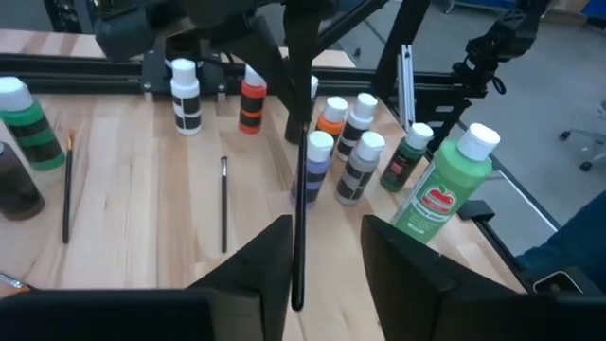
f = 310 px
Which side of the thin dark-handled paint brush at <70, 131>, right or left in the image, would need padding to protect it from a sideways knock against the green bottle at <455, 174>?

right

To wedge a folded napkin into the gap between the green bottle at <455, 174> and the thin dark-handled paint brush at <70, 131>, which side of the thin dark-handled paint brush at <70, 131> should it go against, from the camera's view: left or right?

right

